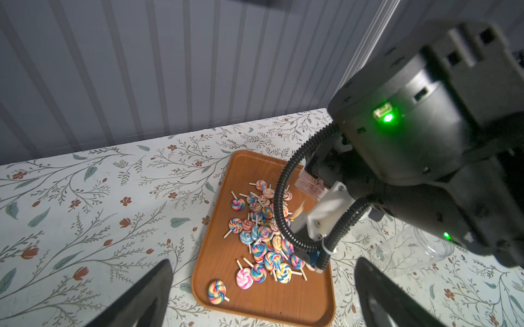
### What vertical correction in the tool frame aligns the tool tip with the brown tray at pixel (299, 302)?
Move the gripper 219 mm down.

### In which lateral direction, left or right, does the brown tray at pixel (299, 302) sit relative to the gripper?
I'm going with right.

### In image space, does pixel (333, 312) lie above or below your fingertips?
In the shot, pixel (333, 312) is below the fingertips.

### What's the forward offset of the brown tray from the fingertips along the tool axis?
About 99 mm, forward only.

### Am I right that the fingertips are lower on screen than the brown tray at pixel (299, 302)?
No.

